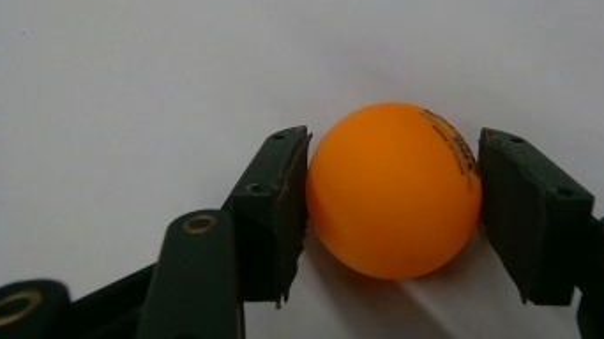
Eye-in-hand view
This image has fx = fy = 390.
how wide would u say the single orange ball is
Report lengths in m. 0.035
